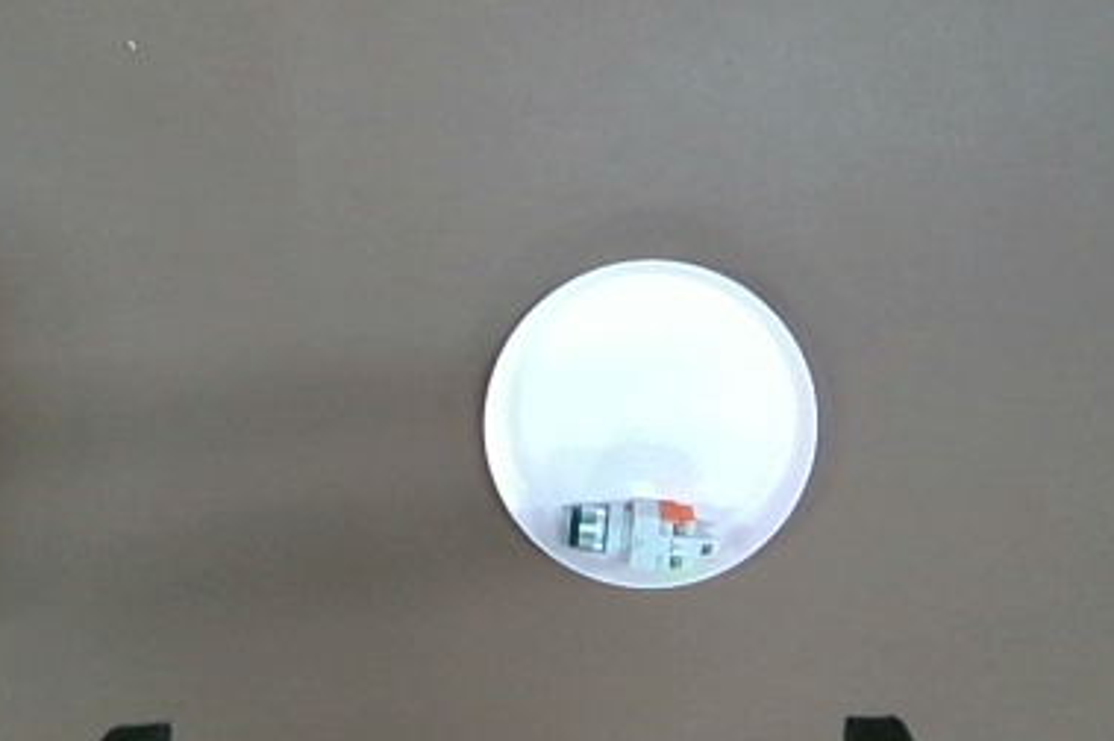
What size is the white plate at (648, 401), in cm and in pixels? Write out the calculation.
Actual size ≈ 18.5 cm
Edges: (483, 424), (815, 424)
Apparent size = 815 − 483 = 332 px
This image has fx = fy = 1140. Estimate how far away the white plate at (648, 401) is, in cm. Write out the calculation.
Depth = focal length × actual size / apparent size = 1140 × 18.5 / 332 = 63.5 cm
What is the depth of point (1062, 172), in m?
0.630
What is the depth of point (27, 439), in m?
0.652
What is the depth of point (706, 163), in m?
0.631
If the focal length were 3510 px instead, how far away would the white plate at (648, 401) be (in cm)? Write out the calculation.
Depth = focal length × actual size / apparent size = 3510 × 18.5 / 332 = 195.6 cm
